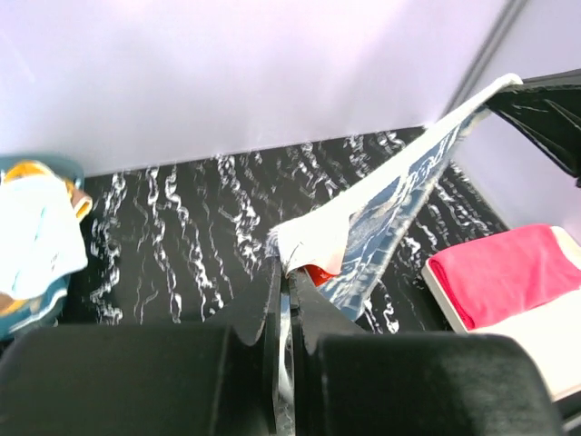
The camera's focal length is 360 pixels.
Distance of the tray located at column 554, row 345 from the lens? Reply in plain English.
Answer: I'd say 0.033 m.
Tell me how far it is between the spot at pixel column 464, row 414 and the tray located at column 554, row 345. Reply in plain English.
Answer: ~0.012 m
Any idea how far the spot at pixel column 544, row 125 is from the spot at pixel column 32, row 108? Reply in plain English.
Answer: Roughly 0.735 m in a straight line.
